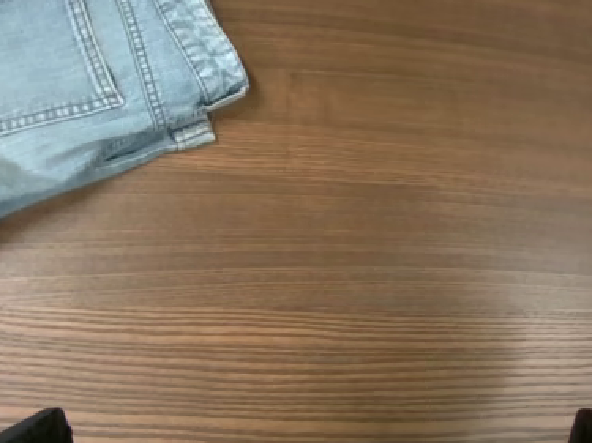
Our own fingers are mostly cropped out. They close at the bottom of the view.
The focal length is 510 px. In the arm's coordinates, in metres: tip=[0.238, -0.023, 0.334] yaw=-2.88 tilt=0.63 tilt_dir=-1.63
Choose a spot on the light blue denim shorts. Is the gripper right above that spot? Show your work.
Light blue denim shorts: at (16, 78)
Going straight down, the gripper lands at: (231, 346)
Gap right in the image ≈ -0.170 m
Gap up in the image ≈ 0.202 m
Image right, in the arm's axes = (cos(yaw), sin(yaw)) = (cos(-2.88), sin(-2.88)) = (-0.966, -0.259)
Image up, in the arm's axes = (-sin(yaw), cos(yaw)) = (0.259, -0.966)
Move = gap right × image right + gap up × image up = -0.170 × (-0.966, -0.259) + 0.202 × (0.259, -0.966) = (0.217, -0.151) m
Goal = tip + move = (0.238, -0.023) + (0.217, -0.151) = (0.455, -0.174) m
Distance to move = √(0.217² + (-0.151)²) = 0.264 m
Lined up (within 0.02 m)? 0.264 ≥ 0.02, so no
